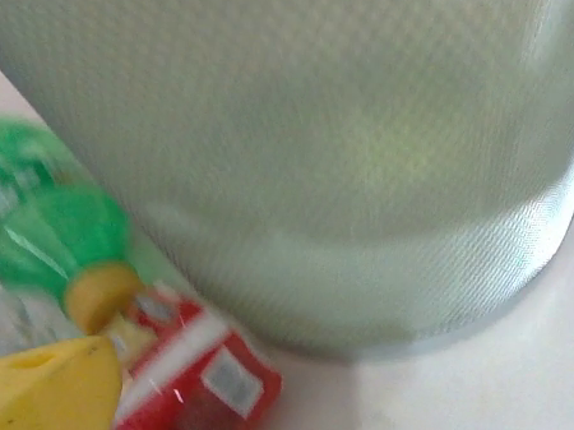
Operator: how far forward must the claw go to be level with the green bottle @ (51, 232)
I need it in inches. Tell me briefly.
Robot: The along-axis distance from the fingertips to the green bottle @ (51, 232) works out to 4.5 inches.
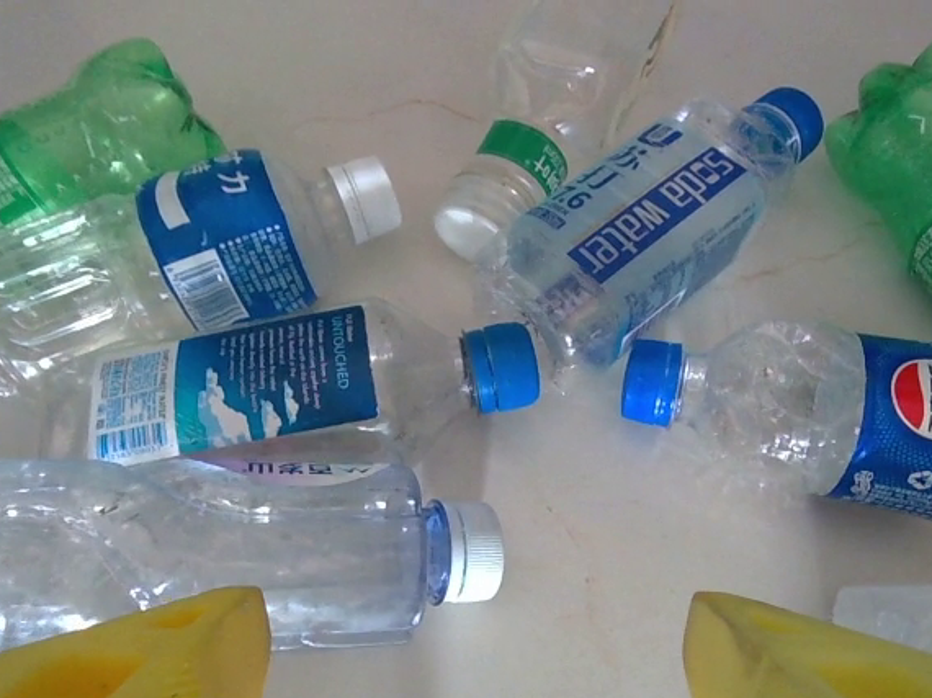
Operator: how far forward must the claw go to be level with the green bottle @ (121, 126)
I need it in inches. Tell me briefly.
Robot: The along-axis distance from the fingertips to the green bottle @ (121, 126) works out to 7.7 inches.
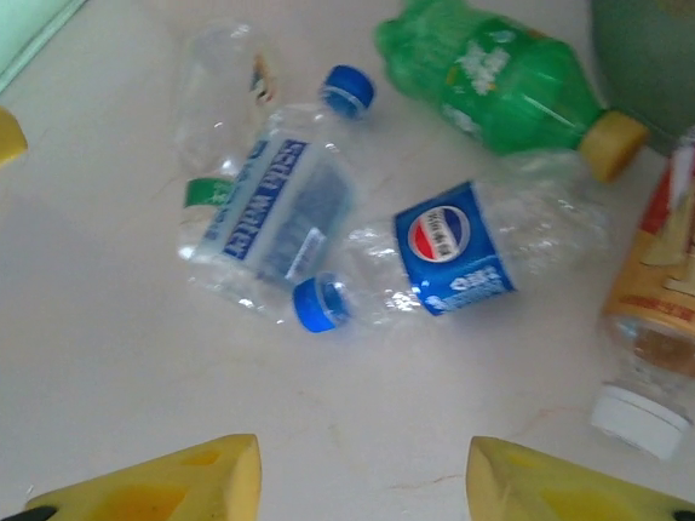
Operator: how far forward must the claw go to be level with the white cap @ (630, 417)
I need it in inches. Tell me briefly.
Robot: The along-axis distance from the fingertips to the white cap @ (630, 417) works out to 2.7 inches.
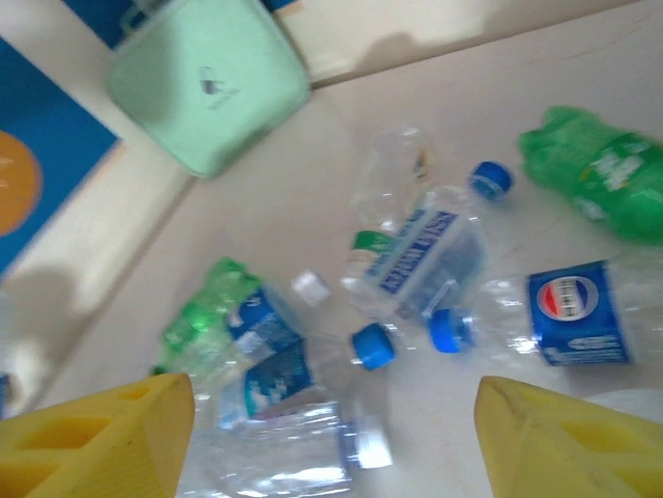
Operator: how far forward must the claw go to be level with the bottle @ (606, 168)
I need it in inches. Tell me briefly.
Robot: The along-axis distance from the fingertips to the bottle @ (606, 168) works out to 7.0 inches.
